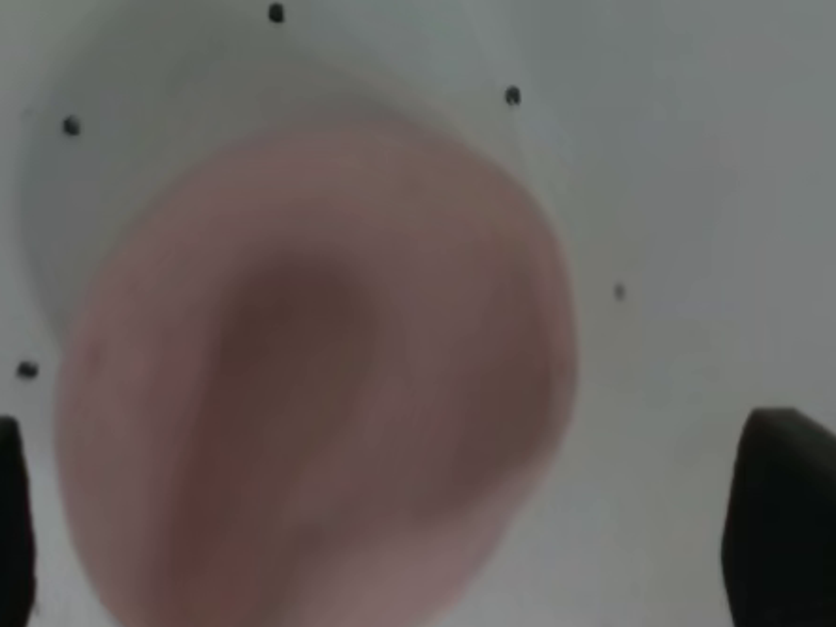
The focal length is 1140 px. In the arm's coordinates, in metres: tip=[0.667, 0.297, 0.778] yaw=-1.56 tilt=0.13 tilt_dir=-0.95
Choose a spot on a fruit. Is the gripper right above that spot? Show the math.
Fruit: at (313, 390)
Going straight down, the gripper lands at: (339, 326)
Offset right in the picture ≈ -0.004 m
Offset up in the picture ≈ -0.010 m
Picture right, in the arm's axes = (cos(yaw), sin(yaw)) = (cos(-1.56), sin(-1.56)) = (0.011, -1.000)
Picture up, in the arm's axes = (-sin(yaw), cos(yaw)) = (1.000, 0.011)
Move = offset right × picture right + offset up × picture up = -0.004 × (0.011, -1.000) + (-0.010) × (1.000, 0.011) = (-0.010, 0.004) m
Goal = tip + move = (0.667, 0.297) + (-0.010, 0.004) = (0.657, 0.301) m
Length of the move = √((-0.010)² + 0.004²) = 0.011 m
Lined up (within 0.02 m)? 0.011 < 0.02, so yes
